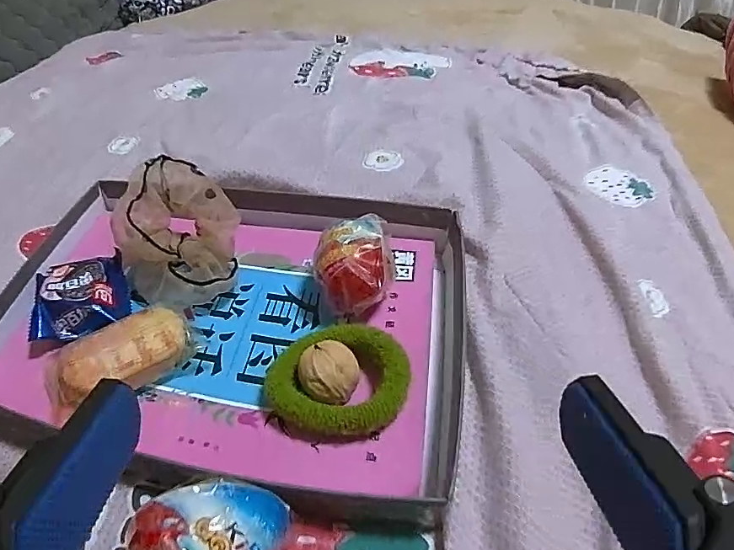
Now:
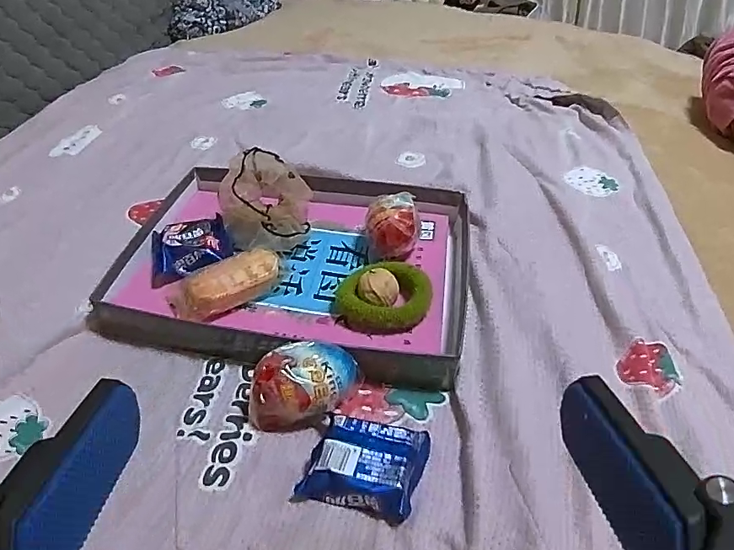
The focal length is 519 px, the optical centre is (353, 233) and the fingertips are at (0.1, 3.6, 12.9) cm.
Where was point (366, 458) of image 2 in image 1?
out of view
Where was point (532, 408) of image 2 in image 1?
out of view
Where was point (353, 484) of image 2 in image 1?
out of view
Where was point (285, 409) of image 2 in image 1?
out of view
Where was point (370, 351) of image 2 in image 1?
[309, 491]
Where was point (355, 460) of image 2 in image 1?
out of view
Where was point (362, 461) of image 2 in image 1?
out of view
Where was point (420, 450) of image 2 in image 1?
out of view
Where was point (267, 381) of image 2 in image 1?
[144, 549]
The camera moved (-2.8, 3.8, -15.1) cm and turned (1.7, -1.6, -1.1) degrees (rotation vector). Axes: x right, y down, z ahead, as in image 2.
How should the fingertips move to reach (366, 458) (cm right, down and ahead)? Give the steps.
Same point in image 1: out of view, so can't triangulate
Depth ≈ 28.8 cm
Right of the camera ≈ 0.7 cm
Down from the camera ≈ 13.4 cm
From the fingertips = (right, down, depth) − fingertips = (0.7, 13.4, 28.8) − (0.1, 3.6, 12.9) = (0.6, 9.8, 15.9) cm
Between the fingers? no
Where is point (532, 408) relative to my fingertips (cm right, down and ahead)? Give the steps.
Same point in image 1: out of view, so can't triangulate
Depth ≈ 33.7 cm
Right of the camera ≈ 12.6 cm
Down from the camera ≈ 12.4 cm
From the fingertips = (right, down, depth) − fingertips = (12.6, 12.4, 33.7) − (0.1, 3.6, 12.9) = (12.5, 8.8, 20.8) cm
Between the fingers? no
